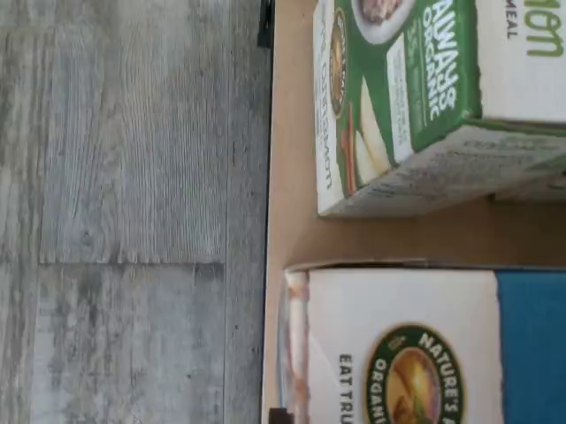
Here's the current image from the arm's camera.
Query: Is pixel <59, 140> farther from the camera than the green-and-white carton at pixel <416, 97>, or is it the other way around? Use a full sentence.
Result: Depth comparison of pixel <59, 140> and the green-and-white carton at pixel <416, 97>: the farther is pixel <59, 140>.
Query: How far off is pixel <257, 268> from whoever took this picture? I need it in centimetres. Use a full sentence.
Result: In this image, the depth of pixel <257, 268> is roughly 40.0 centimetres.
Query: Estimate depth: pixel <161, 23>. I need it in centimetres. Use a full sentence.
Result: Pixel <161, 23> is at a depth of 41.7 centimetres.
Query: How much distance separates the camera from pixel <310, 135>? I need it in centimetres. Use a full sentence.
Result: The camera sees pixel <310, 135> at a depth of 33.1 centimetres.
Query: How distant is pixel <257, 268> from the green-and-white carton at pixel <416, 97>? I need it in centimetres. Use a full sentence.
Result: The real-world distance between the green-and-white carton at pixel <416, 97> and pixel <257, 268> is approximately 26.3 centimetres.
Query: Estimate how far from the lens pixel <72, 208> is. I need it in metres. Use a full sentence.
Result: Seen from the camera, pixel <72, 208> lies at a depth of 0.393 metres.
